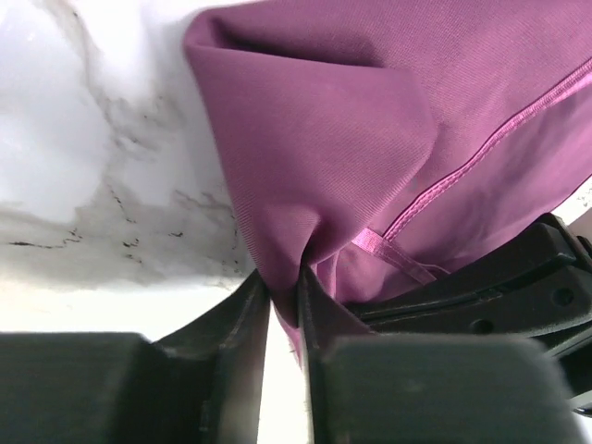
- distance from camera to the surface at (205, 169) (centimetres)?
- Roughly 10.5 centimetres.
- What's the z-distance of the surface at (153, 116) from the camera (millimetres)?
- Depth: 88 millimetres.
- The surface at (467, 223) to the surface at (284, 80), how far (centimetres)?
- I get 12.9 centimetres.
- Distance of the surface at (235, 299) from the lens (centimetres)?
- 10.3 centimetres, roughly.
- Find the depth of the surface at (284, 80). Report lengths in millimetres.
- The surface at (284, 80) sits about 89 millimetres away.
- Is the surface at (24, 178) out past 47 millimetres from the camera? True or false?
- True
